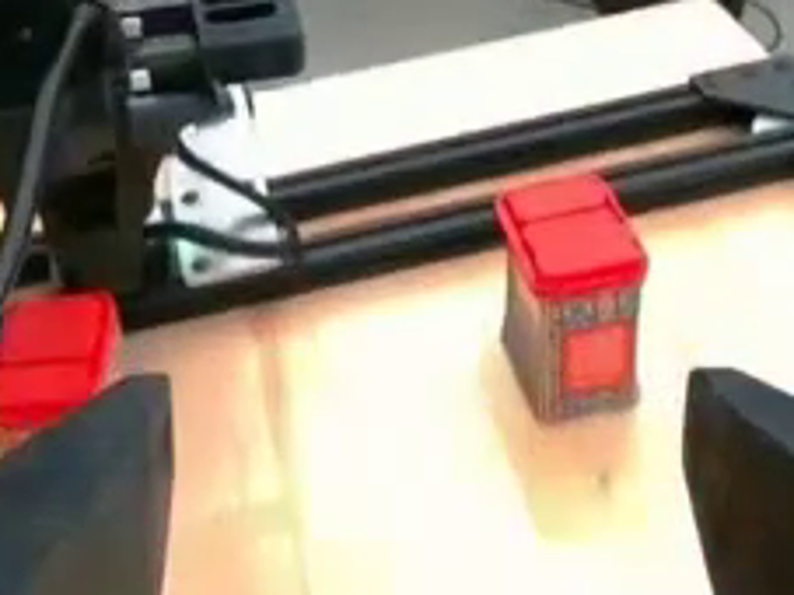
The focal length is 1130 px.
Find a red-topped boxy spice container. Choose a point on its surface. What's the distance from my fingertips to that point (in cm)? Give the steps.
Where the fingertips would meet: pixel (424, 410), depth ~ 10.9 cm
Red-topped boxy spice container: pixel (571, 239), depth ~ 44.2 cm
Ahead = object depth - fingertip depth = 44.2 - 10.9 = 33.3 cm
Right of the fingertips ~ 9.0 cm
Down from the fingertips ~ -1.0 cm
Distance = sqrt(ahead**2 + right**2 + down**2) = sqrt(33.3**2 + 9.0**2 + (-1.0)**2) = 34.5 cm
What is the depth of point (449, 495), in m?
0.456
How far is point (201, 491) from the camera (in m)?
0.475
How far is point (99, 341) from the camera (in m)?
0.436
